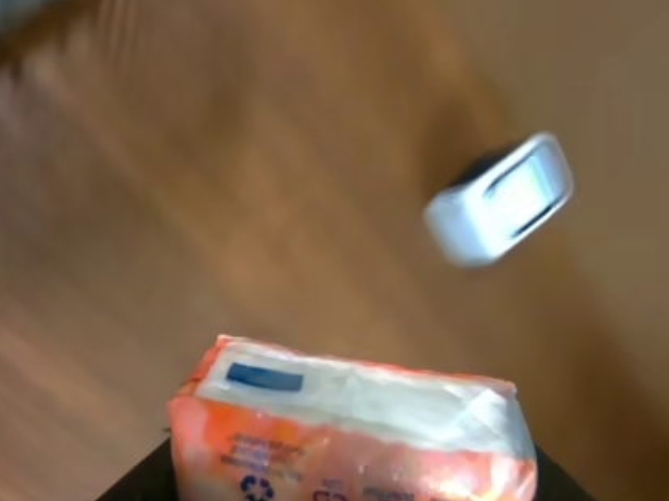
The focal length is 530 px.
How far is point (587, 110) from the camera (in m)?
0.561
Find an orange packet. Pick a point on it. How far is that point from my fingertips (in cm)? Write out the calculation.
Where the fingertips would meet: pixel (346, 452), depth ≈ 9.5 cm
Orange packet: pixel (350, 461), depth ≈ 6.5 cm
Ahead = object depth - fingertip depth = 6.5 - 9.5 = -3.0 cm
Right of the fingertips ≈ 0.1 cm
Down from the fingertips ≈ -0.9 cm
Total distance = √(ahead² + right² + down²) = √((-3.0)² + 0.1² + (-0.9)²) = 3.1 cm
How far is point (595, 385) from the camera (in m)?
0.774
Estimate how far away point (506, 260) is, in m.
0.653
